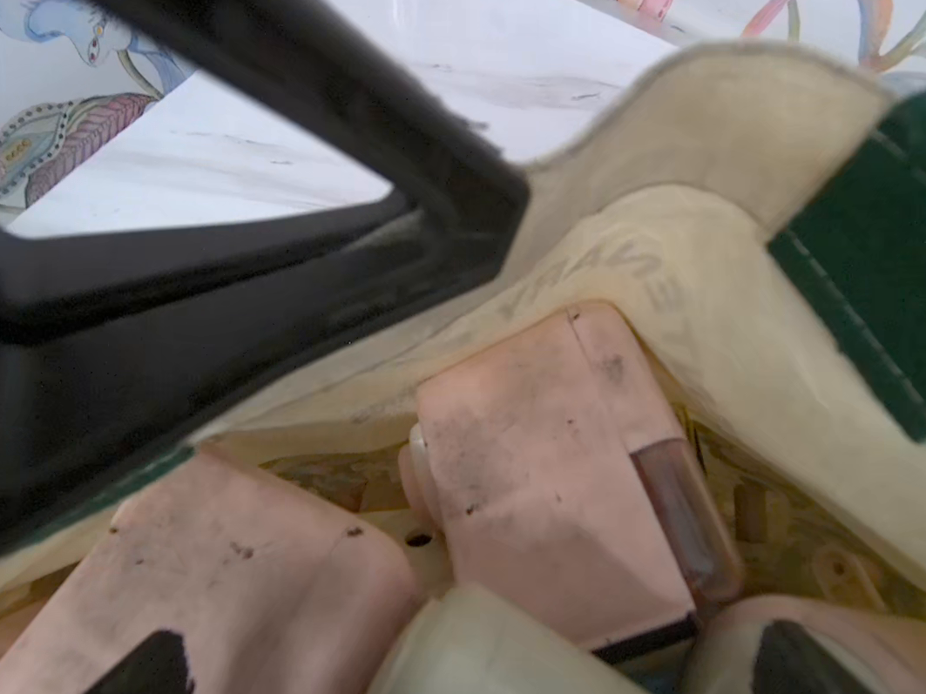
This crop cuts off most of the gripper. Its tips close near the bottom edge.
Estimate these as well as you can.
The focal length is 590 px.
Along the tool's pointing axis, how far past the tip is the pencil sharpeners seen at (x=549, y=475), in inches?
1.9 inches
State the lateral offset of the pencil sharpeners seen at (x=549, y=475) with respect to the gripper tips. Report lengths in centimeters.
right: 2.0 centimeters
